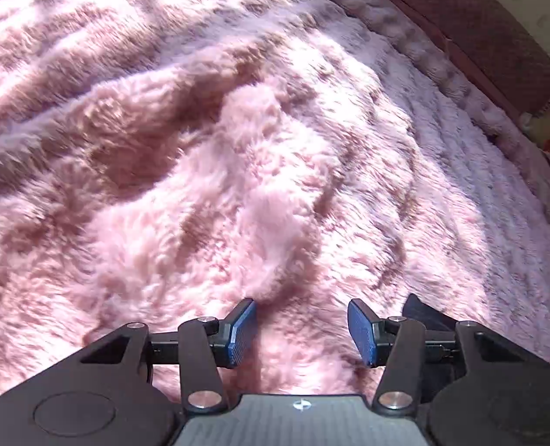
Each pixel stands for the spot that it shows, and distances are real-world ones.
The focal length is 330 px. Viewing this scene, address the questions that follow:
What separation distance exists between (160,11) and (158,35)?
0.134ft

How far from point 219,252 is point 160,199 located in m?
0.04

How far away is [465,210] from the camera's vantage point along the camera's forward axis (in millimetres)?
337

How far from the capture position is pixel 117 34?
188mm

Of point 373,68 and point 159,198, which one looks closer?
point 159,198

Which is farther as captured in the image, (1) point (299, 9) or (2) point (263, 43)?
(1) point (299, 9)

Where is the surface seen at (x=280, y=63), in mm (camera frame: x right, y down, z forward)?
(3, -143, 269)

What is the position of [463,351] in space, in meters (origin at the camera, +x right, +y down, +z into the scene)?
(0.050, 0.034, 0.072)

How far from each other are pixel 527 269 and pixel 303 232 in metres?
0.41

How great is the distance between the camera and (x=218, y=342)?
93 mm

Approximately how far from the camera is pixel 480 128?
0.66 meters

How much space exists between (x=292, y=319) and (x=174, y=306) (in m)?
0.06

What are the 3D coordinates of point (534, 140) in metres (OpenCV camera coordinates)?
(1.510, -0.504, 1.425)

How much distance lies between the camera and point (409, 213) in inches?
10.53

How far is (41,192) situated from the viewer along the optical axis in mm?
122

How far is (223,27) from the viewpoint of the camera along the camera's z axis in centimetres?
26.0

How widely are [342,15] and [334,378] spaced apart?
622 mm

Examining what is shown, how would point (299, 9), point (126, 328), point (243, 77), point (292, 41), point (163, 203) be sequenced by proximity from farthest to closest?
point (299, 9) > point (292, 41) > point (243, 77) > point (163, 203) > point (126, 328)

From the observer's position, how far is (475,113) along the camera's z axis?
655 millimetres

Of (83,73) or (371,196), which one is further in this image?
(371,196)

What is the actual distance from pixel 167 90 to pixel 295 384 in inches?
6.77

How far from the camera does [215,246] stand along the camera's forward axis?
160 mm

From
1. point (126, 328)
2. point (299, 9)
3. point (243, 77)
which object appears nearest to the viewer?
point (126, 328)
